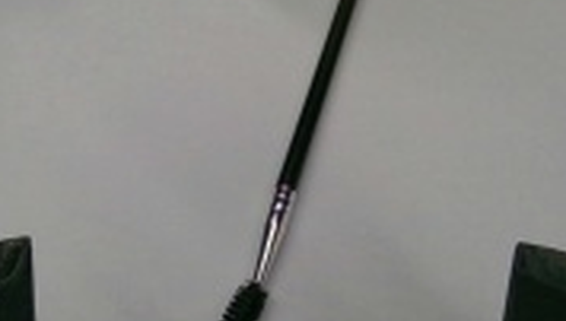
Pixel (529, 271) and pixel (300, 160) differ in depth, and the closer of them is pixel (529, 271).
Measured from the camera, pixel (128, 252) is one hundred seventy millimetres away.
In camera coordinates, pixel (138, 274) has a depth of one hundred sixty-six millimetres.
The straight-line distance between pixel (300, 27) and pixel (138, 274) is one hundred four millimetres.
From the look of it, pixel (144, 30) is two hundred twenty-seven millimetres from the camera.
Between pixel (300, 27) and pixel (278, 160), the one that comes first in depth is pixel (278, 160).
From pixel (529, 271) to pixel (128, 252) it is one hundred four millimetres.
